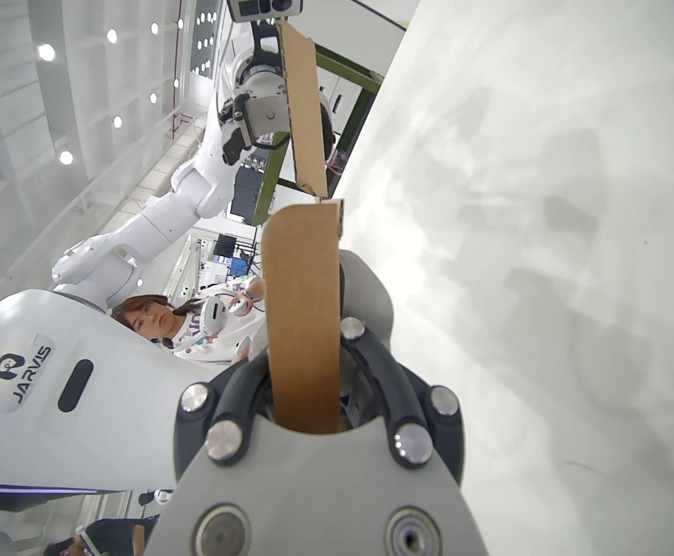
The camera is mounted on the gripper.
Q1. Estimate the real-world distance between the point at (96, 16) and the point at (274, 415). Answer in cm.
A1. 580.6cm

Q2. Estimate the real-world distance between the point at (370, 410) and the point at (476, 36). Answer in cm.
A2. 41.4cm

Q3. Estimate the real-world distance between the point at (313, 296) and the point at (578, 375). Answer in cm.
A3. 19.2cm

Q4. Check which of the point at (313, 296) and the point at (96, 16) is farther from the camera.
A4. the point at (96, 16)

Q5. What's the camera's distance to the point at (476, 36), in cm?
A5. 28.5cm

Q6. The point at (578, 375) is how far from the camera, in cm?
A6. 14.9cm

